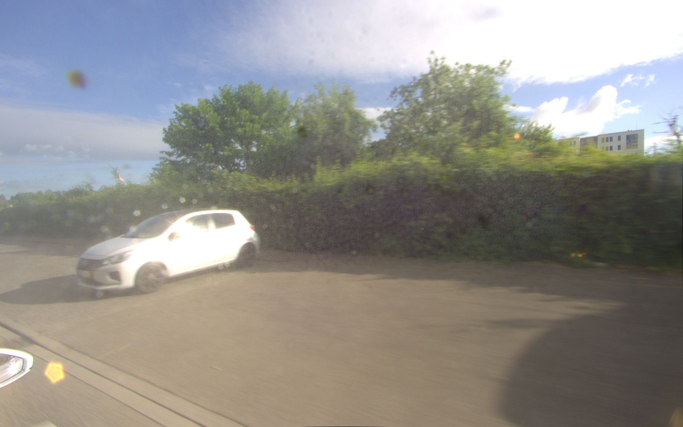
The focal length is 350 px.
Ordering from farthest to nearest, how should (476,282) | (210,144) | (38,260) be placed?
1. (210,144)
2. (38,260)
3. (476,282)

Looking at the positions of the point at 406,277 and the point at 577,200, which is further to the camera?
the point at 577,200

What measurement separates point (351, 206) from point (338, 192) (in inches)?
33.7

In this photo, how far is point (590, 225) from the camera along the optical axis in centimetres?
702

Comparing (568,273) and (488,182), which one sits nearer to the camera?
(568,273)

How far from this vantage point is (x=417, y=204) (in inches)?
344

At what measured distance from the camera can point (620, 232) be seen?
666 cm

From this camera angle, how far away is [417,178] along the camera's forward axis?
8.81m

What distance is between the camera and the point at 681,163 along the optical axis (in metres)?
6.34

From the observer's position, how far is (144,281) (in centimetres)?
660

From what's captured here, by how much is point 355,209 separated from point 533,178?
4.30m

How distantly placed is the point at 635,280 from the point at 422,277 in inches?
133

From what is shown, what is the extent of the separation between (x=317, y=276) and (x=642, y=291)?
5.30 meters

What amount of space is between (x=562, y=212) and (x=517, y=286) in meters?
2.53

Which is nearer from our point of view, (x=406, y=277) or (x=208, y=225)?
(x=406, y=277)

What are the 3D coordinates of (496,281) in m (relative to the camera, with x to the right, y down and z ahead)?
(2.67, 1.02, 6.05)

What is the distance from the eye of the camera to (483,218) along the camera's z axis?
875 cm

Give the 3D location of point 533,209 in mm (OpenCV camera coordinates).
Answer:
(4102, -228, 7475)

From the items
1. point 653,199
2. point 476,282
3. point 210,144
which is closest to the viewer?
point 476,282

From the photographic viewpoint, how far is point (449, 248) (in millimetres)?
8406

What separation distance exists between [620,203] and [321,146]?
31.4ft

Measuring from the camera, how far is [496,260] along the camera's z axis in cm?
777

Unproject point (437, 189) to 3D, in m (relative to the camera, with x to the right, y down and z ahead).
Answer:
(2.48, -0.75, 9.03)
